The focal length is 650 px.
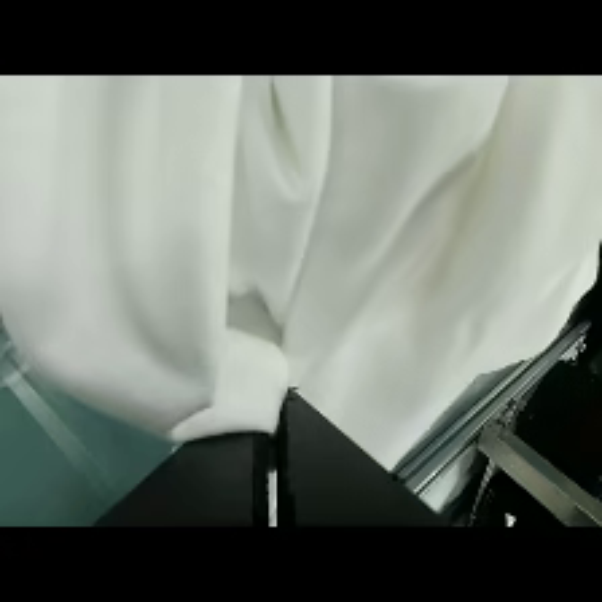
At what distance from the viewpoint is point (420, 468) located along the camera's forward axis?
435 mm

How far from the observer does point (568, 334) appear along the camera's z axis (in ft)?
1.932

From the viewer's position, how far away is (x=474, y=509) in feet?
1.893

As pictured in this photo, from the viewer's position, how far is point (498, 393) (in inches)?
20.07

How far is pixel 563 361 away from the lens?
2.001 ft

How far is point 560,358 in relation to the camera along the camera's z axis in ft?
1.964

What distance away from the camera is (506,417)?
549mm

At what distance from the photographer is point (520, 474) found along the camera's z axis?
1.711 ft
